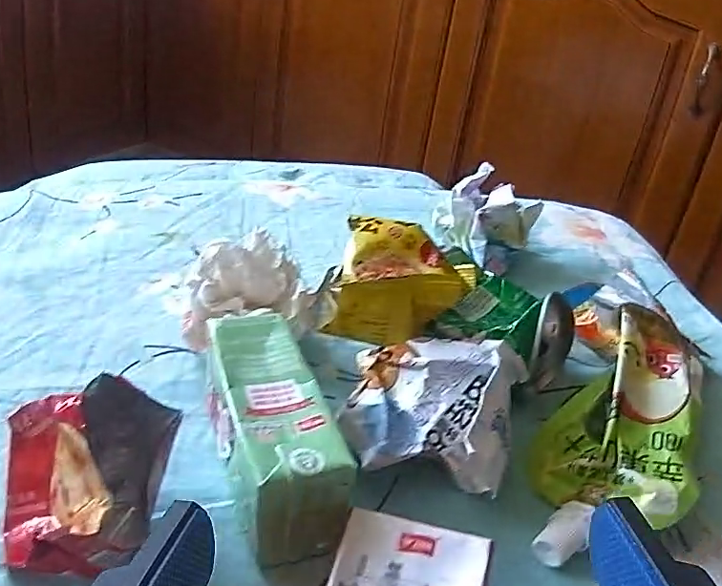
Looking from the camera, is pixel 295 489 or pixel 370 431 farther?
pixel 370 431

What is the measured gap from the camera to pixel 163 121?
1.465 metres

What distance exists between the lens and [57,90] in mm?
1257

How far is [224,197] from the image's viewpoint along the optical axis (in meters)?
0.432

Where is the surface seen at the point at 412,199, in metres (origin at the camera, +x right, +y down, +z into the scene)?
(0.038, -0.071, 0.457)

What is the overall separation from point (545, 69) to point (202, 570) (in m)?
0.906

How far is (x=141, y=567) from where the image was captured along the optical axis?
87mm

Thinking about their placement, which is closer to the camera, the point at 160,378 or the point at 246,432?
the point at 246,432

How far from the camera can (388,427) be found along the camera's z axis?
222 millimetres

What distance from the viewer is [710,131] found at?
0.730 meters

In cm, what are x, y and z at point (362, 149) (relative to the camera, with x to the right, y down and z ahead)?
(0.1, -27.6, 113.5)

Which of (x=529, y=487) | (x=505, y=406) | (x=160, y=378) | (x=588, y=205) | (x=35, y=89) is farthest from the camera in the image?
(x=35, y=89)

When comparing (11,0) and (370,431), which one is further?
(11,0)

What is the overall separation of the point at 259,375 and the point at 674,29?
785 millimetres

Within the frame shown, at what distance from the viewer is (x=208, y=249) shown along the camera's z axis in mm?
279

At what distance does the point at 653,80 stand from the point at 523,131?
0.233 metres

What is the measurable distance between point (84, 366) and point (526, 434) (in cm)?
21.7

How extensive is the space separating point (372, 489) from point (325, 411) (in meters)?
0.051

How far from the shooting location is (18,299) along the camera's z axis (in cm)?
31.0

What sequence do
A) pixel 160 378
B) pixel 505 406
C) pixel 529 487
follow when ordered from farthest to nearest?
1. pixel 160 378
2. pixel 529 487
3. pixel 505 406

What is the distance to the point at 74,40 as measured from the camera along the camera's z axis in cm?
122.7

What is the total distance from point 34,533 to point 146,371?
117 mm

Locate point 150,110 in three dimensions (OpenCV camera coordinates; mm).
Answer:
(-561, -494, 1489)
